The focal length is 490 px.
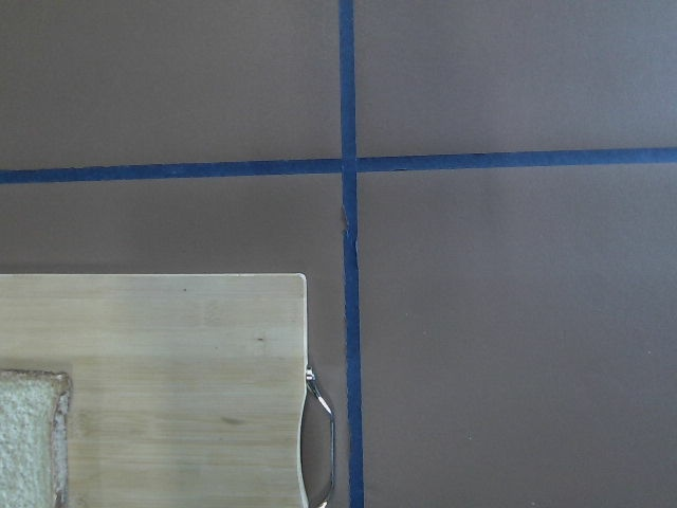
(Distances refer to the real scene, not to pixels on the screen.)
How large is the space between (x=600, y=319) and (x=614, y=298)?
1.7 cm

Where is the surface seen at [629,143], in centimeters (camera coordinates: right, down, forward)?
(20.0, -7.5, 33.6)

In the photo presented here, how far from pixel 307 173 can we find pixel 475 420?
208mm

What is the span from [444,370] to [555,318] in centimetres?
8.5

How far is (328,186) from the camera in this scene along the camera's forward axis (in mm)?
342

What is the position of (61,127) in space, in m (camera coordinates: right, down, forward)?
(-0.198, -0.089, 0.348)

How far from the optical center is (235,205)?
344 mm

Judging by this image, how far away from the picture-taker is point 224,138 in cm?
34.4

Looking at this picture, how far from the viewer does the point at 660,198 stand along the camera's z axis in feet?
1.101

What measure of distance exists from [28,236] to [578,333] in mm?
393

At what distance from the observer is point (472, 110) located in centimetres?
33.9

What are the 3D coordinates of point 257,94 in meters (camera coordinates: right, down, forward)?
(-0.058, -0.111, 0.344)

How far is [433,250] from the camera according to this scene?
1.116 ft

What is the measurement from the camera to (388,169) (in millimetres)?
341

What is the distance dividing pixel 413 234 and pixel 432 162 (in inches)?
2.04

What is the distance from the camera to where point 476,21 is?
338mm

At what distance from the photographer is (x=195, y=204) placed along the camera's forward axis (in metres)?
0.345

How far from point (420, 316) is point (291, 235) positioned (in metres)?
0.106
